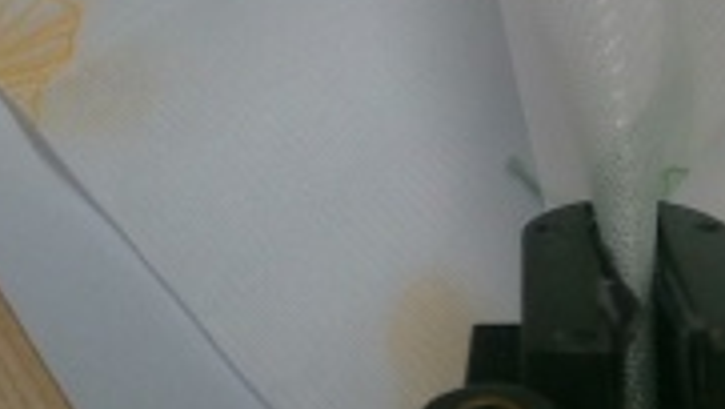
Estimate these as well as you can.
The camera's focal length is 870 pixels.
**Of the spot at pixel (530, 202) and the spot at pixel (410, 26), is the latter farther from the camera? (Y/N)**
Y

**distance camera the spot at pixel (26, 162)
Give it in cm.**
15.0 centimetres

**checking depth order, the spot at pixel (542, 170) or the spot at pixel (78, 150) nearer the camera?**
the spot at pixel (542, 170)

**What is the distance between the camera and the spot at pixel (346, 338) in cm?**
12.6 centimetres

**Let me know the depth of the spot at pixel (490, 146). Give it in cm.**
13.4 centimetres

